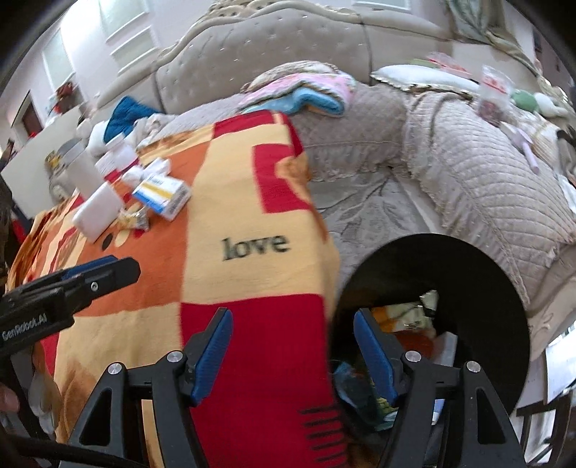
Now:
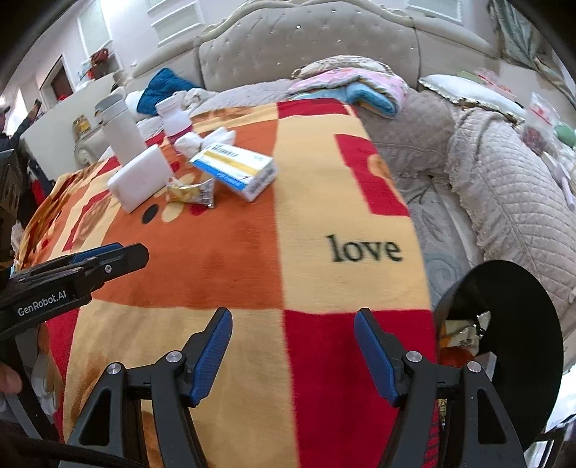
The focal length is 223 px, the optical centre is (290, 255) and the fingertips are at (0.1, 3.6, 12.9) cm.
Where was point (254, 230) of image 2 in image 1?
[171, 244]
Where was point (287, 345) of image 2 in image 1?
[180, 329]
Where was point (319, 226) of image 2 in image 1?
[218, 233]
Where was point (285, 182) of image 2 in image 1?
[199, 199]
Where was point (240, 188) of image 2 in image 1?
[159, 211]
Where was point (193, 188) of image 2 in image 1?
[133, 216]
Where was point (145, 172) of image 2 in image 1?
[101, 207]
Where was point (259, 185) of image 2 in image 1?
[176, 206]
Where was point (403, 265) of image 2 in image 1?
[288, 255]
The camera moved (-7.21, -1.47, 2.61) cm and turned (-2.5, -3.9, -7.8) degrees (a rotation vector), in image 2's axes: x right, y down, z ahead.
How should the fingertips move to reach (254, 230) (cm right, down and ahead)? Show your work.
In image 1: (171, 244)
Lens distortion: too large to triangulate
Depth: about 17.9 cm
Right of the camera = (x - centre x) * depth / focal length = (254 - 290) * 17.9 / 223 = -2.9 cm
Down from the camera = (y - centre y) * depth / focal length = (230 - 255) * 17.9 / 223 = -2.0 cm
Offset = (right, down, depth) - fingertips = (-2.9, -2.0, 17.9) - (0.1, 3.6, 12.9) = (-3.0, -5.6, 5.0) cm
Would closing now pinch that exact spot? no
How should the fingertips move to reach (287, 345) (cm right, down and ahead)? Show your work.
In image 1: (180, 329)
Lens distortion: too large to triangulate
Depth: about 11.9 cm
Right of the camera: about -0.1 cm
Down from the camera: about 5.0 cm
Offset = (right, down, depth) - fingertips = (-0.1, 5.0, 11.9) - (0.1, 3.6, 12.9) = (-0.2, 1.4, -1.0) cm
Would closing now pinch that exact spot? maybe
